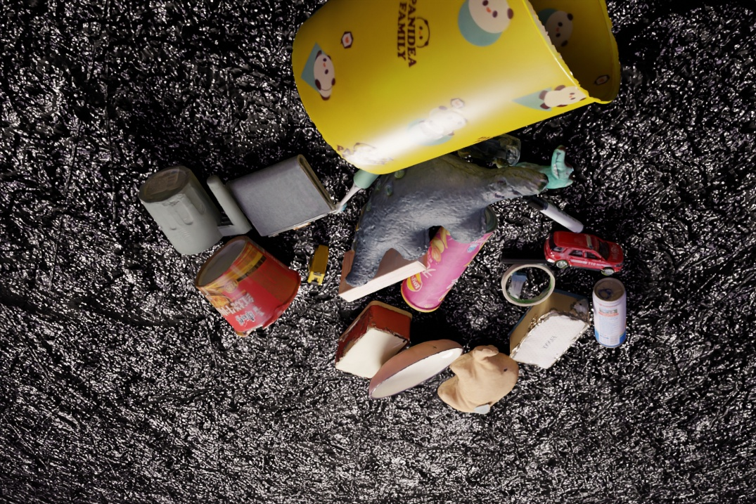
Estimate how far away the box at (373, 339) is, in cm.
117.9
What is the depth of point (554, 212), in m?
0.907
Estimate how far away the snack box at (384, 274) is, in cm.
98.6
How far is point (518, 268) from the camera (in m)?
1.040
